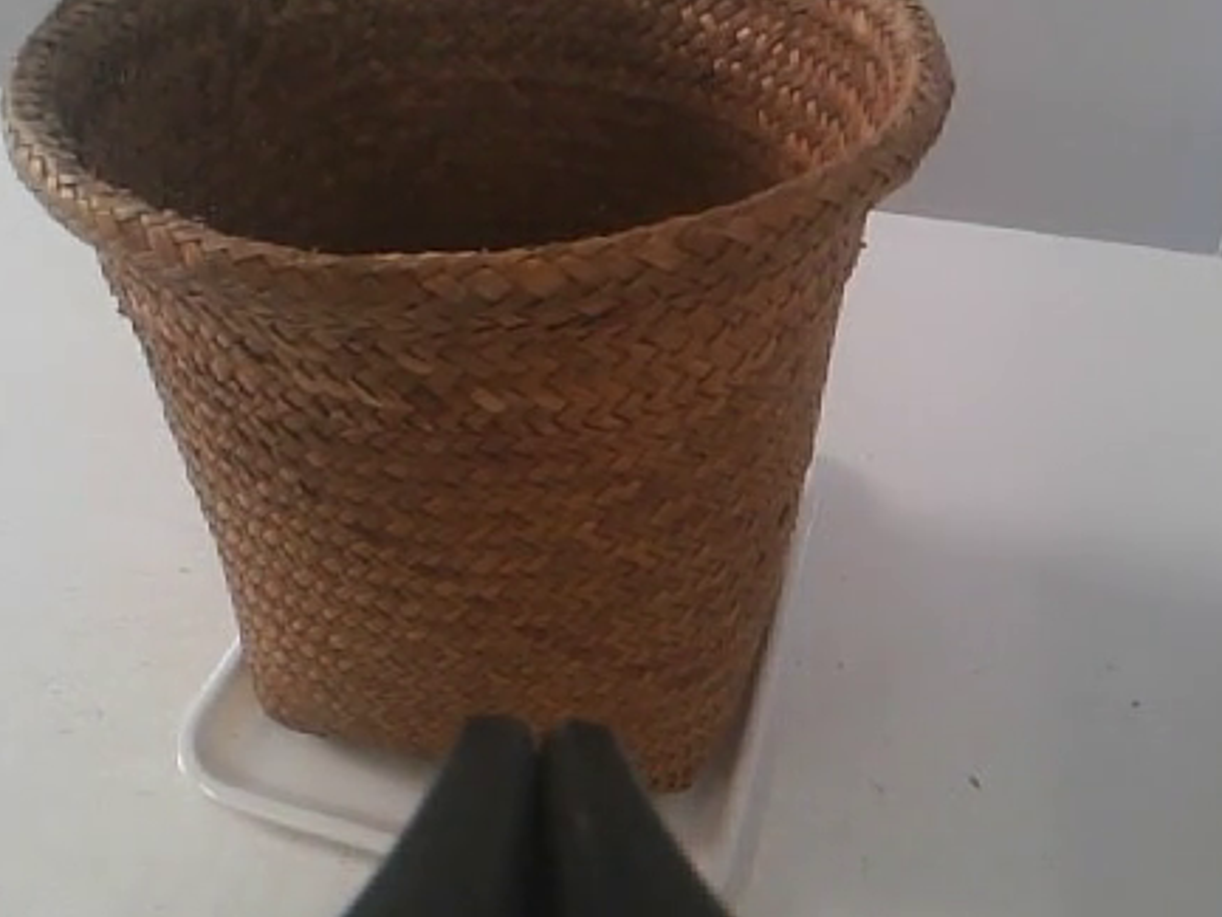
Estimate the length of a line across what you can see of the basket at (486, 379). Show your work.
True size ≈ 23.2 cm
Opposite edges: (9, 151), (817, 420)
Size in the image = √((817 − 9)² + (420 − 151)²) = 852 px
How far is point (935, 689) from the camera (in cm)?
51.4
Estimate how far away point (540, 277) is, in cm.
30.1
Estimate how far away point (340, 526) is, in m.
0.388
